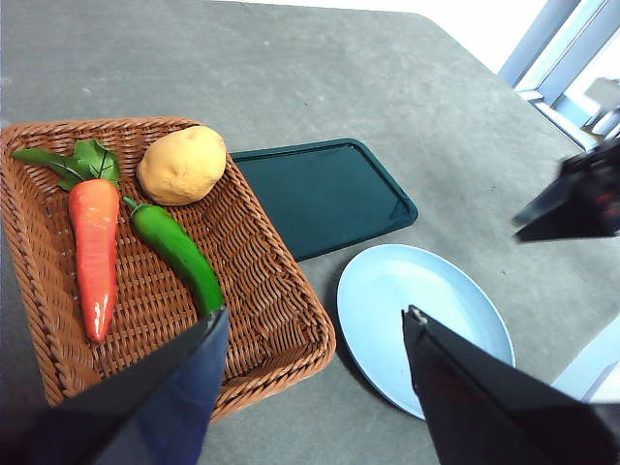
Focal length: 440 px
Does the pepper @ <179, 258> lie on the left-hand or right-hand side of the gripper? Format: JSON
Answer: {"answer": "left"}
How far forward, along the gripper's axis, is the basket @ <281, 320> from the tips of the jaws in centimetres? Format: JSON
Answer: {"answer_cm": 22.7}
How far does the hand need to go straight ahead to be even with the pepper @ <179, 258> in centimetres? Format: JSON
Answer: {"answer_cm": 24.8}
